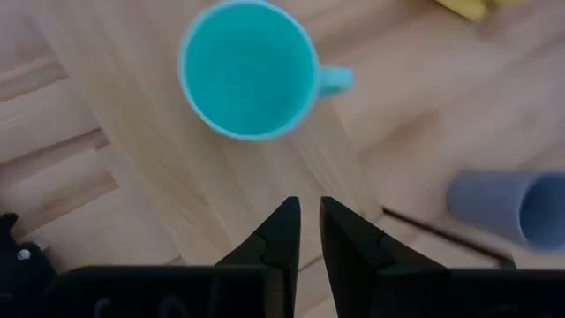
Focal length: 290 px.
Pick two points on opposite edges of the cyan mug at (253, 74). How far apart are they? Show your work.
Physical size ≈ 8.6 cm
Edges: (195, 20), (303, 119)
Size in the image = √((303 - 195)² + (119 - 20)²) = 147 px
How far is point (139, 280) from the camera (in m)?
0.035
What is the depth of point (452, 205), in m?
0.378
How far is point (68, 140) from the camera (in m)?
0.272
